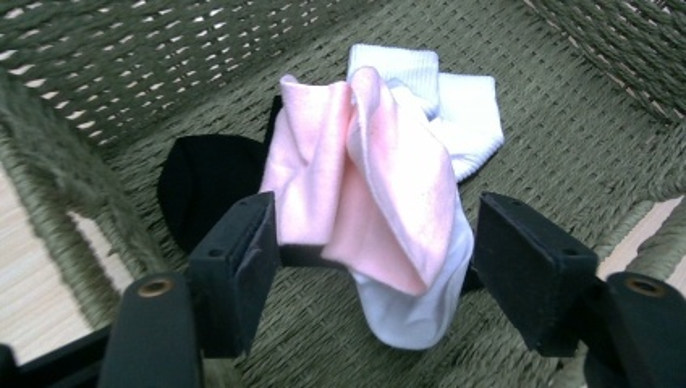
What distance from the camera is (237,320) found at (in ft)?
0.232

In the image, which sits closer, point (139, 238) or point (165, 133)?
point (139, 238)

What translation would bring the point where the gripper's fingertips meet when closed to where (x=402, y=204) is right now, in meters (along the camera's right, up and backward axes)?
(0.020, 0.002, -0.065)

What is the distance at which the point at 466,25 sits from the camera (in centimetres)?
31.1

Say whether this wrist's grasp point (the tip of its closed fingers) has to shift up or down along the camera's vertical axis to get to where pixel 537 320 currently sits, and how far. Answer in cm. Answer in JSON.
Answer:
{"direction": "down", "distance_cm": 2.0}

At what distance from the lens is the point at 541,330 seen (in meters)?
0.073

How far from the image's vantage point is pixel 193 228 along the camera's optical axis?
0.215m

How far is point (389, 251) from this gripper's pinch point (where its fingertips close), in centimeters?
6.9

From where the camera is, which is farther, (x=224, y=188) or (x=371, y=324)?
(x=224, y=188)

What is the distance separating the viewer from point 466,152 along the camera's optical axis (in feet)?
0.781

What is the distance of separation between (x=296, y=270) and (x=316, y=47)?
0.590 feet

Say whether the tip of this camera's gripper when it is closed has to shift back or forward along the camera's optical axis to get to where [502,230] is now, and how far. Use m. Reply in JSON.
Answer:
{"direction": "back", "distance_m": 0.026}

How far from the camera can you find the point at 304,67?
27.8 centimetres

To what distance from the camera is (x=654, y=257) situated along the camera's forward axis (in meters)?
0.130

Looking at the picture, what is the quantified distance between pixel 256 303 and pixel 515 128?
10.35 inches

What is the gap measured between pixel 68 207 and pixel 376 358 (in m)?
0.175

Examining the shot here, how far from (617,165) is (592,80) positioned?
0.273 feet

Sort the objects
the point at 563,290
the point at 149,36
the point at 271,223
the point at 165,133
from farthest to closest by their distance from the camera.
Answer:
1. the point at 165,133
2. the point at 149,36
3. the point at 271,223
4. the point at 563,290

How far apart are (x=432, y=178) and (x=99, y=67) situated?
197 millimetres

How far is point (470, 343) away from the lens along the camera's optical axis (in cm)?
21.2

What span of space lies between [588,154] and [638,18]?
4.20 inches

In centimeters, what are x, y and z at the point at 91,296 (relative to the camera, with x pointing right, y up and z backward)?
(-7.7, -3.1, -10.6)

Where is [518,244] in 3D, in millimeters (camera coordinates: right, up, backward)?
(41, -12, -81)

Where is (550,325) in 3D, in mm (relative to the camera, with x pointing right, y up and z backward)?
(43, -27, -72)

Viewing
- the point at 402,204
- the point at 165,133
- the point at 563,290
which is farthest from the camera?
the point at 165,133

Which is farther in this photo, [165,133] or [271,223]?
[165,133]

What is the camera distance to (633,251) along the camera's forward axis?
10.11 inches
